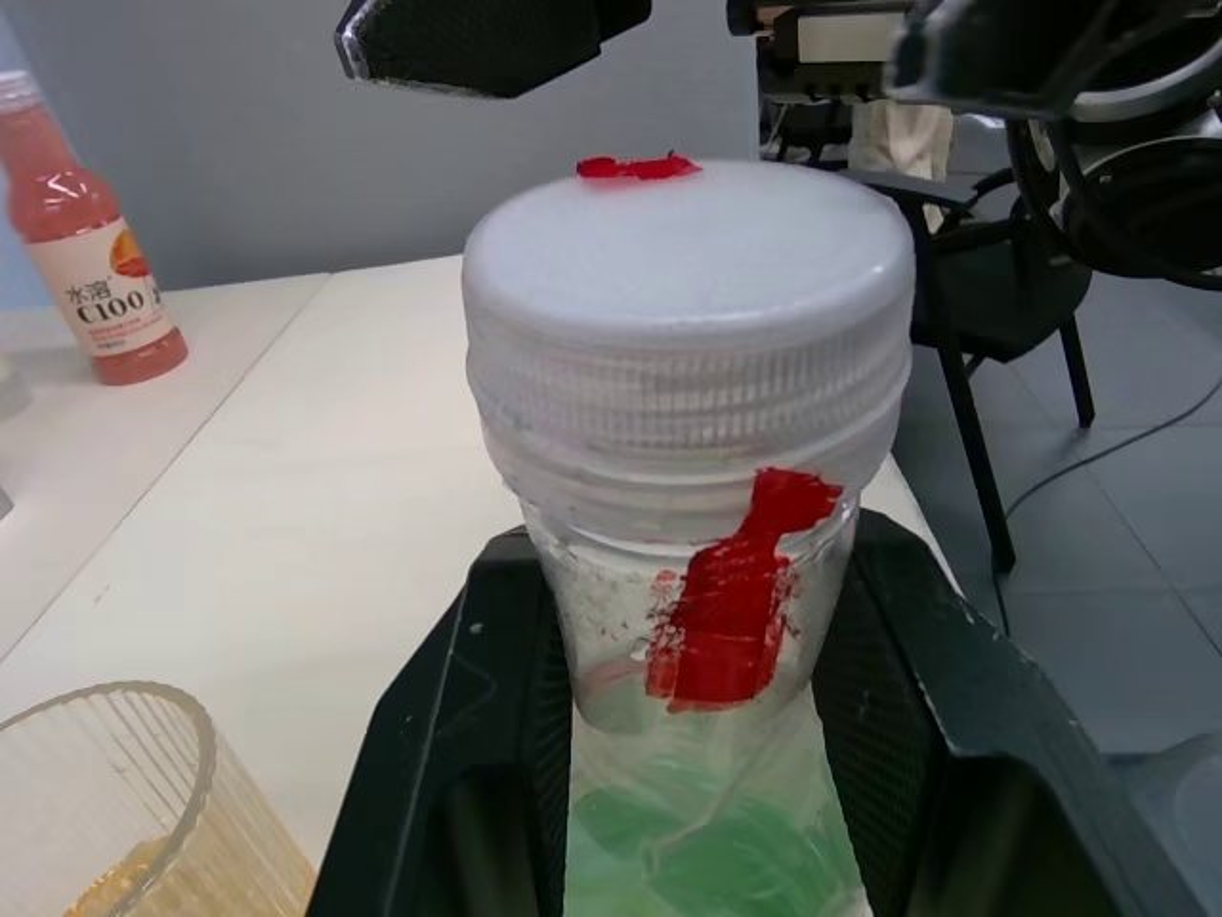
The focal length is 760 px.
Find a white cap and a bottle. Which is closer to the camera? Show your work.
White cap: pixel (680, 335), depth ≈ 5.2 cm
Bottle: pixel (65, 214), depth ≈ 47.3 cm
Compare the depths: 5.2 < 47.3
Closer: white cap
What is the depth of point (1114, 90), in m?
0.220
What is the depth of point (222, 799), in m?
0.143
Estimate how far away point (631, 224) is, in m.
0.066
